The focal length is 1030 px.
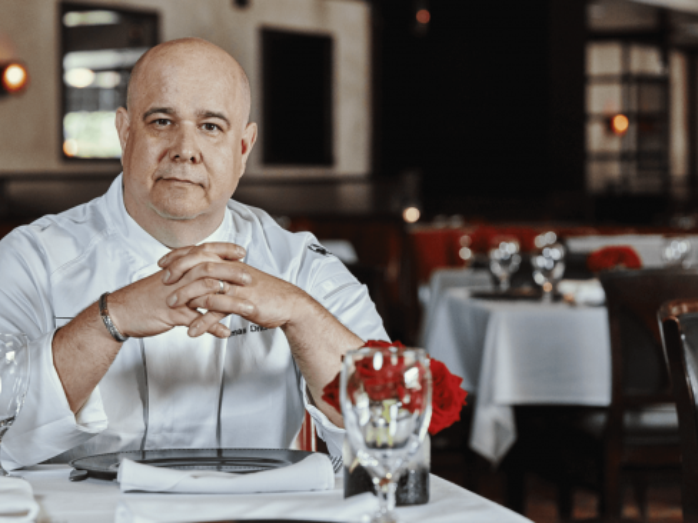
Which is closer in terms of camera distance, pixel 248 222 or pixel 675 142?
pixel 248 222

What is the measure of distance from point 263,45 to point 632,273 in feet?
27.4

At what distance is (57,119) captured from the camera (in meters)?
9.07

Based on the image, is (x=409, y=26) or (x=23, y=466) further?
(x=409, y=26)

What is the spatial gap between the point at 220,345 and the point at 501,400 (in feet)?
7.07

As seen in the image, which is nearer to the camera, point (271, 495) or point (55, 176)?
point (271, 495)

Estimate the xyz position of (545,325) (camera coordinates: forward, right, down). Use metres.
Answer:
(3.57, 0.68, 0.22)

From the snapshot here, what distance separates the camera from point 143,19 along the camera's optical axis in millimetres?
9761

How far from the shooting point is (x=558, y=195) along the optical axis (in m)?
12.2

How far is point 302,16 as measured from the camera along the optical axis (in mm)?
11161

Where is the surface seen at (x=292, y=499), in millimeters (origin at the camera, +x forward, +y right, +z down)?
(1011, -56, 234)

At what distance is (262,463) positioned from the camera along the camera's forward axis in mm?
1147

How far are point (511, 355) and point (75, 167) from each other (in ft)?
21.9

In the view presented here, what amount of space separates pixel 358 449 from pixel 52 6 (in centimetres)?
878

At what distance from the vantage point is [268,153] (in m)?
11.0

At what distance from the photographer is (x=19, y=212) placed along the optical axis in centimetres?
853

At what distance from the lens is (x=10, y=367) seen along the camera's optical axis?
1111 mm

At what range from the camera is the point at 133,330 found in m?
1.30

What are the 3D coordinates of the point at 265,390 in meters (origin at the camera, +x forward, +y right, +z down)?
(1.54, -0.13, 0.19)

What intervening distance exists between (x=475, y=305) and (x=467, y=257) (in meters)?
2.72

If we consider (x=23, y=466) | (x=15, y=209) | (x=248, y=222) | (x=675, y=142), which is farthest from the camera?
(x=675, y=142)

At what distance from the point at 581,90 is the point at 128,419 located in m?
11.4

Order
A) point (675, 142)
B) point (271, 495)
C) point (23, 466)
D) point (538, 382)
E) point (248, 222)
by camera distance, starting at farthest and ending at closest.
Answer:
point (675, 142) → point (538, 382) → point (248, 222) → point (23, 466) → point (271, 495)
